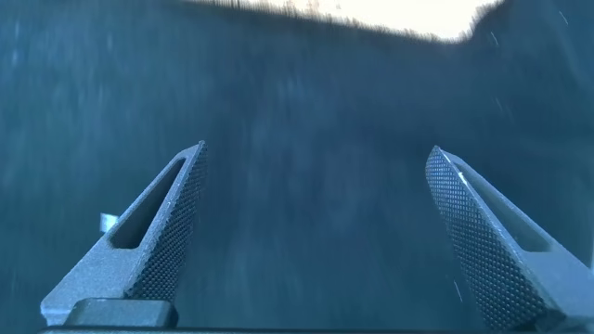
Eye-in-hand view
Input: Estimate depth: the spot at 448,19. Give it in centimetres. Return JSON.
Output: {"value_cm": 33.0}
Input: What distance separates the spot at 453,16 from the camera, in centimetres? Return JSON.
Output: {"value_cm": 33.0}
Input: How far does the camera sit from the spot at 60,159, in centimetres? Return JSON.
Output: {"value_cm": 33.4}
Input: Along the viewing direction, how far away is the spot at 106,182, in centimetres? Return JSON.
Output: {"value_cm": 32.8}
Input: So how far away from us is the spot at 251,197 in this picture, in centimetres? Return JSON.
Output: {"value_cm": 31.6}
